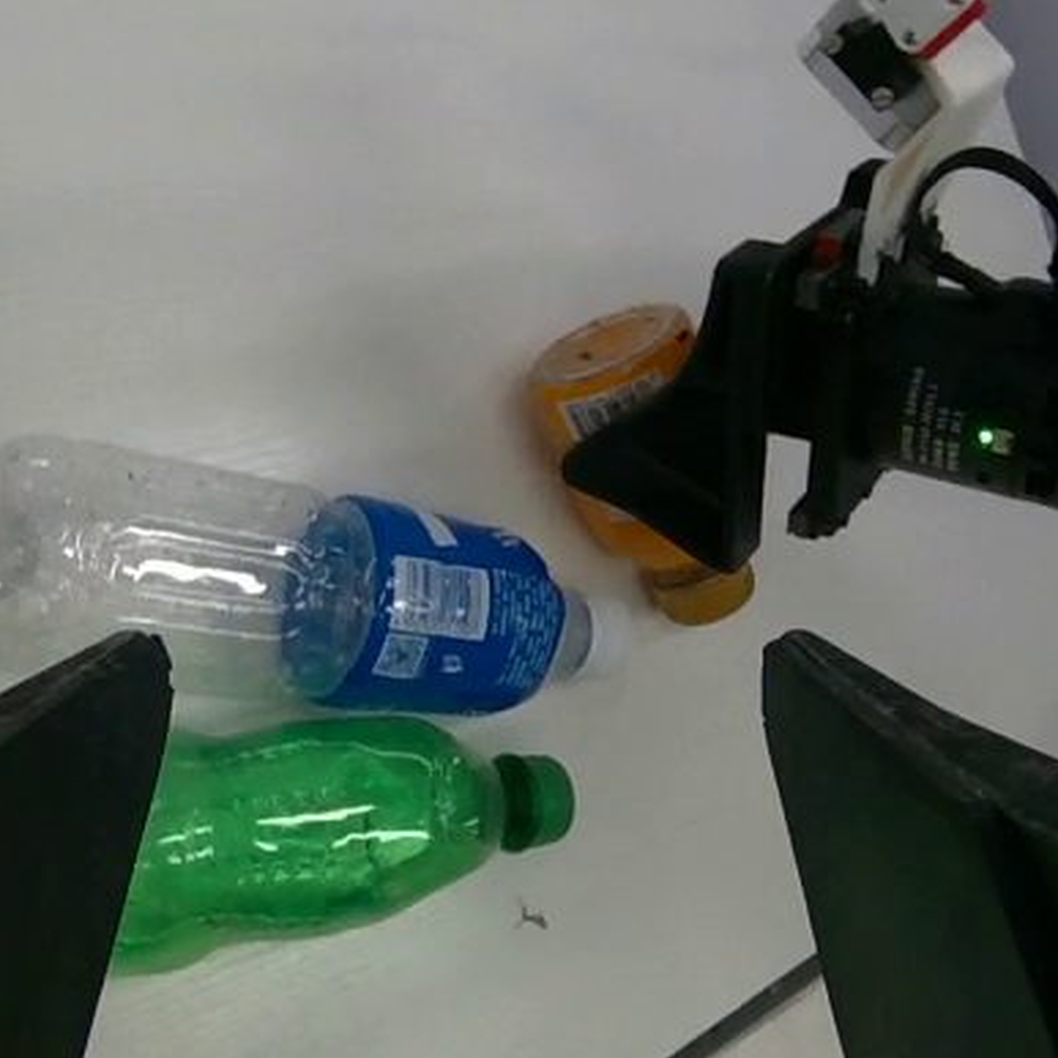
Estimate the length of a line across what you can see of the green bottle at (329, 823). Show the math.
Physical size ≈ 5.7 cm
Opposite edges: (306, 722), (353, 925)
Size in pixels = √((353 − 306)² + (925 − 722)²) = 208 px
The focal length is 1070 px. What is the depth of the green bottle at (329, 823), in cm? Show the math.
Distance from the camera = focal length × physical size ÷ size in pixels = 1070 × 5.7 ÷ 208 = 29.3 cm
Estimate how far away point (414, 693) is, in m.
0.31
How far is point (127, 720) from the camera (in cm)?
13.3
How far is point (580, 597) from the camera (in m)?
0.36
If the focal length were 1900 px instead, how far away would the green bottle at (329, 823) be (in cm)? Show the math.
Distance from the camera = focal length × physical size ÷ size in pixels = 1900 × 5.7 ÷ 208 = 52.1 cm
